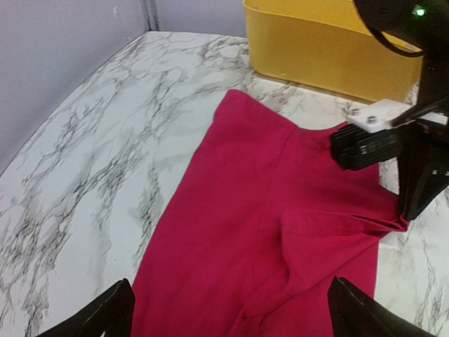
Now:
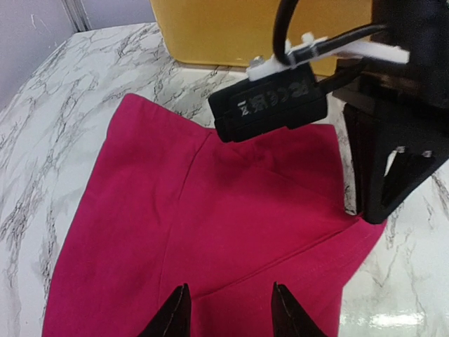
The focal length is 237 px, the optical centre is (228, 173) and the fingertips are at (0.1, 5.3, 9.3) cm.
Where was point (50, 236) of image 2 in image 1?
[153, 187]
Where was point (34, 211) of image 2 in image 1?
[133, 167]
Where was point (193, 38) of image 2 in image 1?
[275, 57]
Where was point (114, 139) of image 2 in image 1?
[223, 120]
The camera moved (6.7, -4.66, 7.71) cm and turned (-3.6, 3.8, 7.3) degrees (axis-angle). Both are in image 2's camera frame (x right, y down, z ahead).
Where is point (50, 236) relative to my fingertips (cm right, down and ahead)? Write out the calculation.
Match in image 1: (153, 187)
Lens distortion: too large to triangulate
Estimated depth ≈ 17.3 cm
Right of the camera ≈ -16.7 cm
Down from the camera ≈ 5.9 cm
Offset = (right, down, depth) - fingertips = (-16.7, 5.9, 17.3) - (0.1, 5.3, 9.3) = (-16.8, 0.6, 8.0) cm
Between the fingers? no
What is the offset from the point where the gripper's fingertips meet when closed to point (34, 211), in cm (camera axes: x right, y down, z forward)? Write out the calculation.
Match in image 1: (133, 167)
Lens distortion: too large to triangulate
Estimated depth ≈ 18.5 cm
Right of the camera ≈ -20.0 cm
Down from the camera ≈ 3.9 cm
Offset = (right, down, depth) - fingertips = (-20.0, 3.9, 18.5) - (0.1, 5.3, 9.3) = (-20.1, -1.4, 9.2) cm
Between the fingers? no
